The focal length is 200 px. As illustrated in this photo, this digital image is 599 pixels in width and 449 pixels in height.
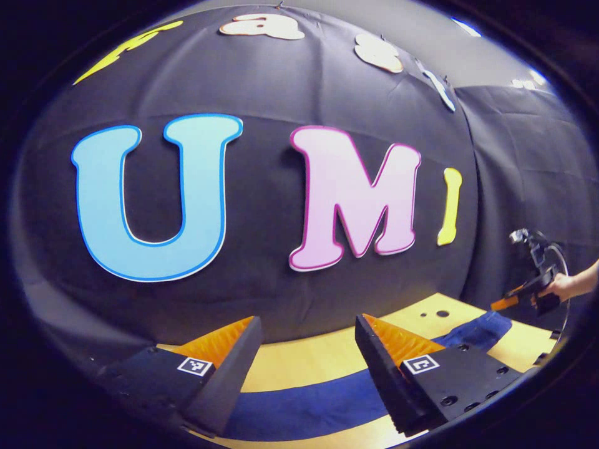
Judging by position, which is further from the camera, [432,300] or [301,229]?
[432,300]

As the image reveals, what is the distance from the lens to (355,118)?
36.3 centimetres

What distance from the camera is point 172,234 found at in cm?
29.3

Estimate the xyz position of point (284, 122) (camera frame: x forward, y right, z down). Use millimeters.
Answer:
(322, -29, -212)

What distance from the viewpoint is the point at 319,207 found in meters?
0.372

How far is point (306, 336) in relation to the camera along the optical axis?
470mm

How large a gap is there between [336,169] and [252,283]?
0.301 meters

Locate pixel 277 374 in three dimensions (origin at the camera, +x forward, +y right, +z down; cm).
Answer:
(38.6, -6.2, 45.2)

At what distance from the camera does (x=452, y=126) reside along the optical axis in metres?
0.485

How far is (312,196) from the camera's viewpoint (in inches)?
14.29

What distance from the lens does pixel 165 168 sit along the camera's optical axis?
271mm

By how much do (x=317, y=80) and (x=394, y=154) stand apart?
0.866 feet

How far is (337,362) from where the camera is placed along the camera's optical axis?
42.3 cm

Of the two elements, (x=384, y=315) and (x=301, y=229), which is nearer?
(x=301, y=229)

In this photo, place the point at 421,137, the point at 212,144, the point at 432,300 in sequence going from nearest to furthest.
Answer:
1. the point at 212,144
2. the point at 421,137
3. the point at 432,300

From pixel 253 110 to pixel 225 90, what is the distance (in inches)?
3.11

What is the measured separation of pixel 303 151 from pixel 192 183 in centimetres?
20.4

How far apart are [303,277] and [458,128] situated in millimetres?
833

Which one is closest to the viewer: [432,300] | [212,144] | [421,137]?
[212,144]

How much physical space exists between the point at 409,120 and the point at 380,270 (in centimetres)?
47.0

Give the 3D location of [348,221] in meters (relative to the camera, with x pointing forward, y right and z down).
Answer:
(0.399, 0.100, -0.008)

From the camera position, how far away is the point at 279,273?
1.256 feet
